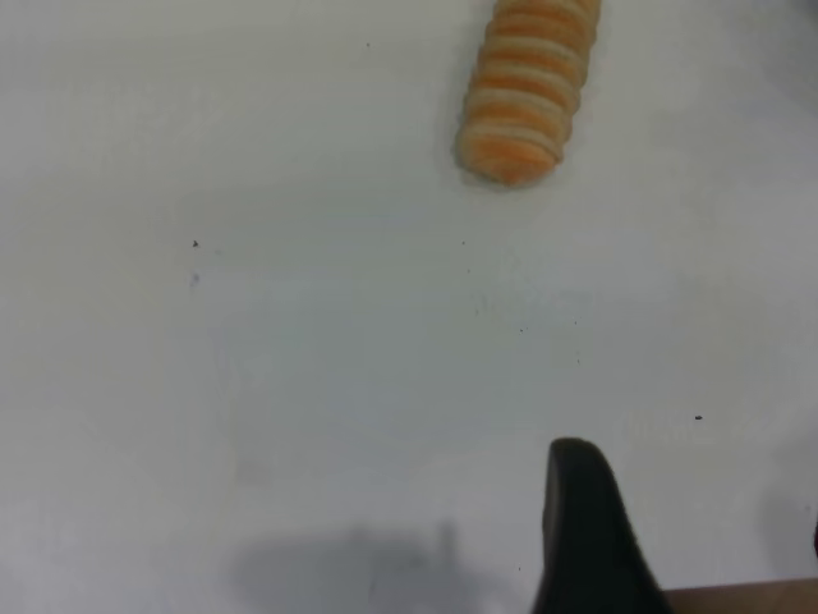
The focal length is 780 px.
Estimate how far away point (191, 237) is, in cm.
45.2
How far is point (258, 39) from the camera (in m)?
0.489
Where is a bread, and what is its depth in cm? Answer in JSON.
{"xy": [525, 90], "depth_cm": 44.3}
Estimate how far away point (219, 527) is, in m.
0.410
